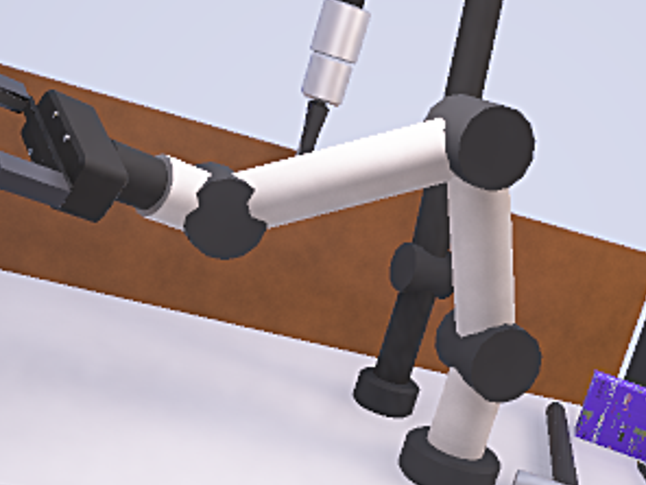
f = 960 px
**Quick check: how far is the hammer at (566, 481) from the spot at pixel (184, 226)? Give it in mm. Reply in plain English.**
Roughly 446 mm.

**Camera distance of the spot at pixel (455, 387)? Give it in mm. Reply in plain English.**
It's roughly 877 mm from the lens.

**how far apart the spot at pixel (455, 387) and the spot at pixel (391, 337)
Give it in mm. Reply in plain English.**
Estimated: 177 mm.

**which one closer to camera, the spot at pixel (391, 337) or the spot at pixel (184, 226)? Reply in plain English.**
Pretty sure it's the spot at pixel (184, 226).

**Find the distance between the hammer at (566, 481) and the camera. Give it in mm. Reply in plain English.**
I'd estimate 925 mm.

**I want to know how far the spot at pixel (609, 424) is from the camera. Give it in mm. Reply in plain English.**
Close to 1154 mm.

**which one is more distant the spot at pixel (518, 250) or the spot at pixel (616, 409)
Reply in plain English.**
The more distant is the spot at pixel (518, 250).

